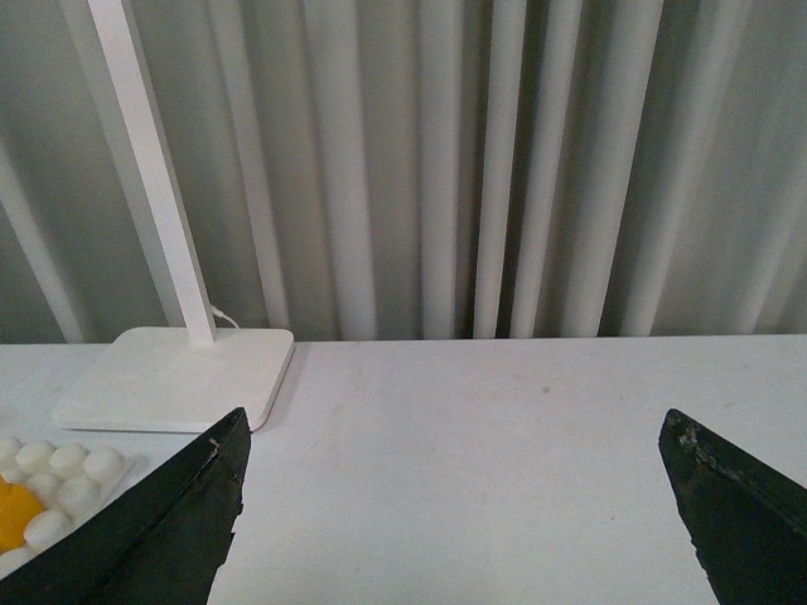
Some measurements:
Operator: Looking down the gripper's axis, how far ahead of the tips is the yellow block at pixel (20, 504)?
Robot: about 16.2 centimeters
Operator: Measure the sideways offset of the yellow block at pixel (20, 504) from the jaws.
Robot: 28.4 centimeters to the left
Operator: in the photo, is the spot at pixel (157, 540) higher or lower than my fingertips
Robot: lower
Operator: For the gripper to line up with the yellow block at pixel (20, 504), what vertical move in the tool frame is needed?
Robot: 23.2 centimeters down
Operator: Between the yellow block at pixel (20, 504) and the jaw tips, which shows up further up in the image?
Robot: the jaw tips
